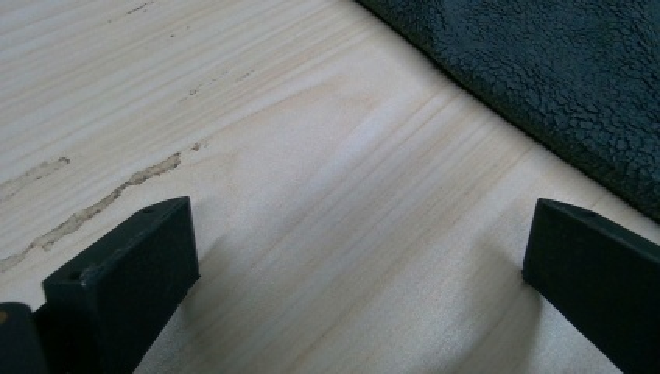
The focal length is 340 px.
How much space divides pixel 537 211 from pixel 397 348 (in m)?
0.049

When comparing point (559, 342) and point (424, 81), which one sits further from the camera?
point (424, 81)

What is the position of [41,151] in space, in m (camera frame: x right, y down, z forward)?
(-0.099, -0.012, 0.114)

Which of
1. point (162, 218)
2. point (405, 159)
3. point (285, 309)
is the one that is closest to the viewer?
point (162, 218)

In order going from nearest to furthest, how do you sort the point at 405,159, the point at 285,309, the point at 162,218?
the point at 162,218, the point at 285,309, the point at 405,159

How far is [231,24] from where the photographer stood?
14.4cm

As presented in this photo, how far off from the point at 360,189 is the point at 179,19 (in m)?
0.111

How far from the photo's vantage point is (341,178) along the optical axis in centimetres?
11.1

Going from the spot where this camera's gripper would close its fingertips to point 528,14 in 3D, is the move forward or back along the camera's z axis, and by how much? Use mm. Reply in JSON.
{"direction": "forward", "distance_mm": 23}

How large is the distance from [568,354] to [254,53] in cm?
14.3

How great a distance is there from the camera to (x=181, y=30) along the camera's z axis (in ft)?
0.466

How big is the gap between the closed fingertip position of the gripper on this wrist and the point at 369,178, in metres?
0.011

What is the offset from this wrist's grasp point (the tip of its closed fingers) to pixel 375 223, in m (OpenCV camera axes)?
(0.004, 0.004, -0.010)

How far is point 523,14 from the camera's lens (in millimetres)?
136

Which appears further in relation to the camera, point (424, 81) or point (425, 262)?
point (424, 81)

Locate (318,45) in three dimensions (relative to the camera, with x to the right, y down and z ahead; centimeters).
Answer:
(-0.5, -5.8, 13.8)

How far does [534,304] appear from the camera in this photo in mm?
93

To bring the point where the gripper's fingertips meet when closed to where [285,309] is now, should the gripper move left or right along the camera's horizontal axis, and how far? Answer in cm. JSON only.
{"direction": "left", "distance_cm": 2.2}

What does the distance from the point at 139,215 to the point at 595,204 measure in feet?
0.430

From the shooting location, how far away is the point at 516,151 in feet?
0.379

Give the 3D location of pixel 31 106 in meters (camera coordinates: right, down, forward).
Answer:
(-0.110, -0.030, 0.123)

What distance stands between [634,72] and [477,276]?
9.6cm

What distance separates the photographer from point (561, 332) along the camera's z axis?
0.090 meters

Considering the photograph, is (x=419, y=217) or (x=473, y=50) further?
(x=473, y=50)

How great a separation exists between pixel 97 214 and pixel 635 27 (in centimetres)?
20.2

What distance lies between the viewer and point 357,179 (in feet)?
0.363

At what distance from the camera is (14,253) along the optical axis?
0.323 ft
